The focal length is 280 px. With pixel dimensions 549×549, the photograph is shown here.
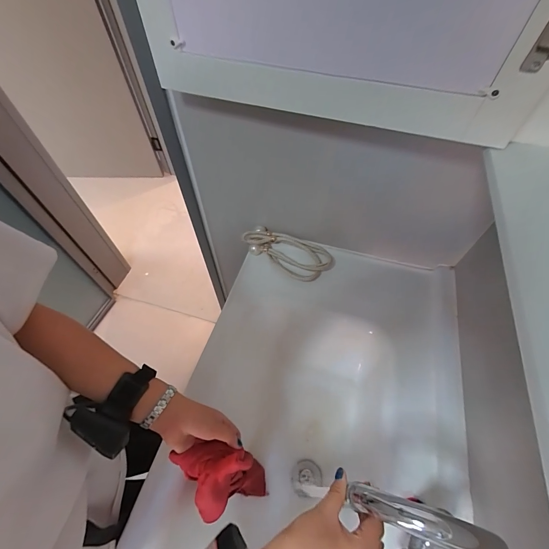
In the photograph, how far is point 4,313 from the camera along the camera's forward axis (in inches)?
10.86

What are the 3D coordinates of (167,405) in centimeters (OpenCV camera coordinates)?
(-14.1, 17.3, 37.3)

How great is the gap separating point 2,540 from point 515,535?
0.536 meters

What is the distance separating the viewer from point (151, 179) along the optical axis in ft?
6.789

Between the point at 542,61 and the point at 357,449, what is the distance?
0.648m

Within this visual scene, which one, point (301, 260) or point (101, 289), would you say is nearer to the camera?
point (301, 260)

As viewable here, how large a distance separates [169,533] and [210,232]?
65.5cm

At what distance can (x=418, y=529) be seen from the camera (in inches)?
9.84

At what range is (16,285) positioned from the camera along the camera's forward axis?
0.945 feet

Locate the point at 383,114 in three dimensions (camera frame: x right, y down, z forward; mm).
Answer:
(149, -220, 390)

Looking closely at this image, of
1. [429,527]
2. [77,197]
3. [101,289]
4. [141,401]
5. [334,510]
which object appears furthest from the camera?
[101,289]

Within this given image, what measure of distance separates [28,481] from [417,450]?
21.58 inches

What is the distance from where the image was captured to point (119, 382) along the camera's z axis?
36.1 cm

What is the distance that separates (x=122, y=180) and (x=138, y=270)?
0.859 meters

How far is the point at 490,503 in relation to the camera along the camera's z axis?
0.386m

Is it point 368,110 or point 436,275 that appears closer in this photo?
point 368,110

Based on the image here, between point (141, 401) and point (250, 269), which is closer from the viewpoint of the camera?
point (141, 401)

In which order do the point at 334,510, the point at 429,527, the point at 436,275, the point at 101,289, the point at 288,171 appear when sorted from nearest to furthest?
the point at 429,527
the point at 334,510
the point at 288,171
the point at 436,275
the point at 101,289

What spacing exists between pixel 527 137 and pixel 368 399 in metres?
0.519

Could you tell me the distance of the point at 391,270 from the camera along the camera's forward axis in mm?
712

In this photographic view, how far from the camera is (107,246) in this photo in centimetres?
143.3

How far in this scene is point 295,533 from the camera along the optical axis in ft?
0.912

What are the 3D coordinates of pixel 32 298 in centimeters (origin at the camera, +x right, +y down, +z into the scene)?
(-26.3, 2.6, 30.8)
